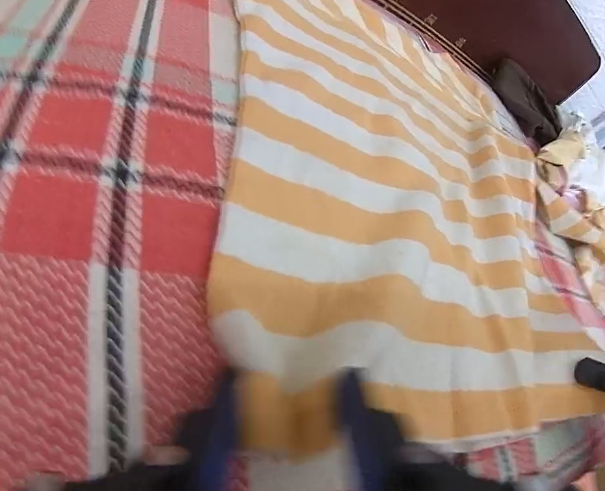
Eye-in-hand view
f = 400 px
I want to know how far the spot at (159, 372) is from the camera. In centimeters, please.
Its depth is about 10.7 cm.
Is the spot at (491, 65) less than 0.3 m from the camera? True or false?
False
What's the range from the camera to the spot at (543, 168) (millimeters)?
Somewhere near 529 mm.
